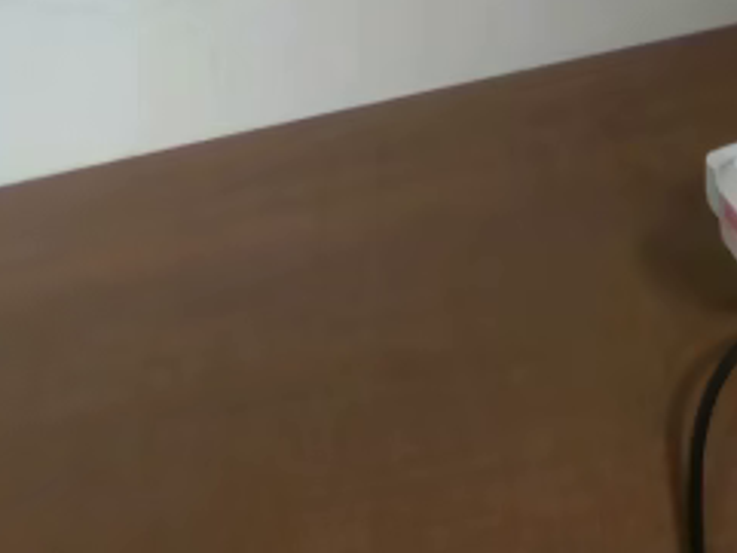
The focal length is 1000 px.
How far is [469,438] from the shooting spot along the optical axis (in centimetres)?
36.4

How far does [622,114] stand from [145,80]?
0.940ft

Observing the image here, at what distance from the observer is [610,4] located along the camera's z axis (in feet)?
1.995

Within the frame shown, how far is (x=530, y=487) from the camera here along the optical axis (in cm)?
33.9

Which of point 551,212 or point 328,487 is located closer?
point 328,487

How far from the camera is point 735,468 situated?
12.97 inches

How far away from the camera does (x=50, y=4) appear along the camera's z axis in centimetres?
57.8

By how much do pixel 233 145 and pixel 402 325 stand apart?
0.781 feet

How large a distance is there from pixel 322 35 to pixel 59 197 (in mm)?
193

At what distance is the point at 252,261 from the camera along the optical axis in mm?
498

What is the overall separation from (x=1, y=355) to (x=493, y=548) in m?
0.265

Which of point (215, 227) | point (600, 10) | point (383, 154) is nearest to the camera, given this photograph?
point (215, 227)

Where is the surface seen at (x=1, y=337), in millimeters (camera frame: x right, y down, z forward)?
(-182, 30, 483)

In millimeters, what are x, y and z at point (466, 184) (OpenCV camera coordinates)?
(50, -48, 519)

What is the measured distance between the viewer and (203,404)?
0.408 m

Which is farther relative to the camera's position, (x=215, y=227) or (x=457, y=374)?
(x=215, y=227)

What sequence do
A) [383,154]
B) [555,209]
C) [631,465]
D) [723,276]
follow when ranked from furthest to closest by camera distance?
[383,154] → [555,209] → [723,276] → [631,465]

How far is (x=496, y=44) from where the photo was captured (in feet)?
2.020

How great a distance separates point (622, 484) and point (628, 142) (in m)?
0.239

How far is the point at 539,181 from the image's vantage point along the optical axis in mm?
506

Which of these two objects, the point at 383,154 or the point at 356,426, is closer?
the point at 356,426

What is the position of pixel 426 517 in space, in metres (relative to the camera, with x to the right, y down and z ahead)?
(0.018, 0.079, 0.335)

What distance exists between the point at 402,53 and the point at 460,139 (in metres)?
0.084
